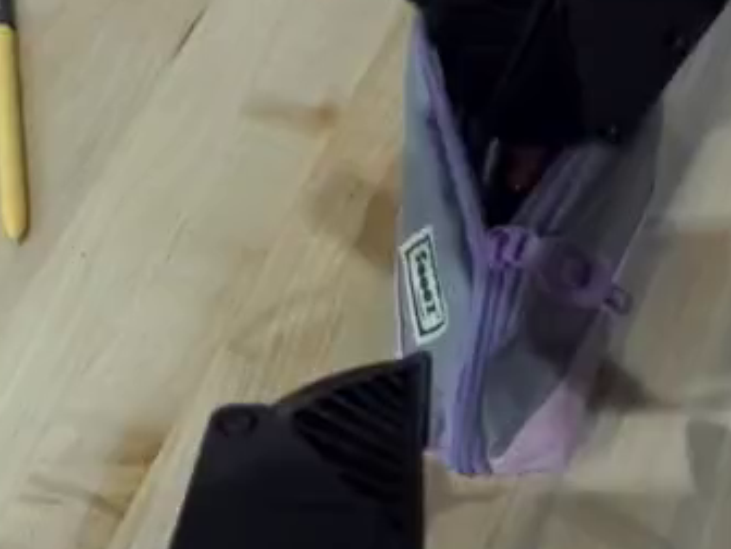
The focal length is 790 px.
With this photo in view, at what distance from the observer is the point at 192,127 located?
0.388 meters

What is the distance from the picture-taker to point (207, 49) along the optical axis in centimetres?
40.3

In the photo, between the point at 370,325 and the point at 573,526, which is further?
the point at 370,325

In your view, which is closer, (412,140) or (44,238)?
(412,140)

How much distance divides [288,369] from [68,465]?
0.098 metres

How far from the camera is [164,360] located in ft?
1.140

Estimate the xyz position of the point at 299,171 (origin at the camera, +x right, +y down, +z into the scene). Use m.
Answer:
(-0.030, -0.047, 0.372)

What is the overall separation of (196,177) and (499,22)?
0.579 feet

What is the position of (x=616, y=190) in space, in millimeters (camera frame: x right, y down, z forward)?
(86, -29, 268)

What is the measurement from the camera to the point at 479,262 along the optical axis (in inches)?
9.79

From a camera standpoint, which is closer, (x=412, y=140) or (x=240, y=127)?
(x=412, y=140)

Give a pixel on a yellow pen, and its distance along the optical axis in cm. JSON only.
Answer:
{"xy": [9, 123], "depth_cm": 39.3}

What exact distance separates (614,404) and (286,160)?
0.184m

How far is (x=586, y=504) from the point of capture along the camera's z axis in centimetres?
30.4

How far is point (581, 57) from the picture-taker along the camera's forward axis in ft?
0.766

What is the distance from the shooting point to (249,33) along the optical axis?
1.322ft

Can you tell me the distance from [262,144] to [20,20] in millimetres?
148

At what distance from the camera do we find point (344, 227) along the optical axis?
14.15 inches
